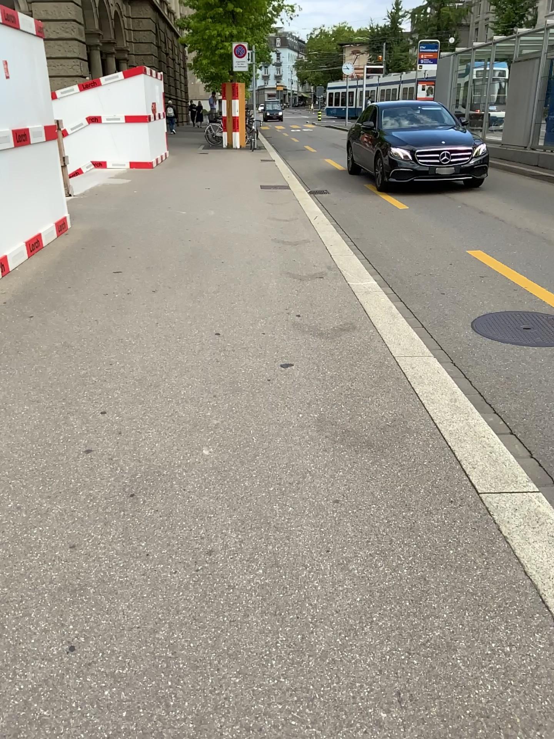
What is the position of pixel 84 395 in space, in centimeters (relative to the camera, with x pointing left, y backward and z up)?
(97, -307, -14)

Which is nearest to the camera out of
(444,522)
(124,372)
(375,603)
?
(375,603)

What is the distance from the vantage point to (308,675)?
160 centimetres

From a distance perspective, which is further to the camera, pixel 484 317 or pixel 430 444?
pixel 484 317

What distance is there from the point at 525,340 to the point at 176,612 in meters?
3.18

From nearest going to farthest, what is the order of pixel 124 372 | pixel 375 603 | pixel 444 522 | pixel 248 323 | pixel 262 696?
pixel 262 696 < pixel 375 603 < pixel 444 522 < pixel 124 372 < pixel 248 323

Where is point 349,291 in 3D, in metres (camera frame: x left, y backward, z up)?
(-0.56, -4.85, 0.60)

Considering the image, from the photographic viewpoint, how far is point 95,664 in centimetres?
161

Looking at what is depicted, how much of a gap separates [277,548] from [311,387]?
4.25 feet

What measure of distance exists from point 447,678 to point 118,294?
3.70 metres

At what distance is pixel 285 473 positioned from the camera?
2.48m

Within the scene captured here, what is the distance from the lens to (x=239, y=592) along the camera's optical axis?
1867mm

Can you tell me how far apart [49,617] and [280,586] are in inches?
26.6

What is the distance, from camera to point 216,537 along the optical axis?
211cm

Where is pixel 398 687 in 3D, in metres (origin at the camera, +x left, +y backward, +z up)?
(-0.31, -1.58, -0.82)

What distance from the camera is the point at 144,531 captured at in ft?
6.97

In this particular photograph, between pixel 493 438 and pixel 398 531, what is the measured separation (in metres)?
0.90

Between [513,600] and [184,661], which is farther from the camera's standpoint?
[513,600]

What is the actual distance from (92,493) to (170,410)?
72cm

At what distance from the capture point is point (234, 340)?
3.83m

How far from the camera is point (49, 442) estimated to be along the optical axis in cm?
265

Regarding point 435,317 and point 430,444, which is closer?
point 430,444

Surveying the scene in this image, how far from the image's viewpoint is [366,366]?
3.51m
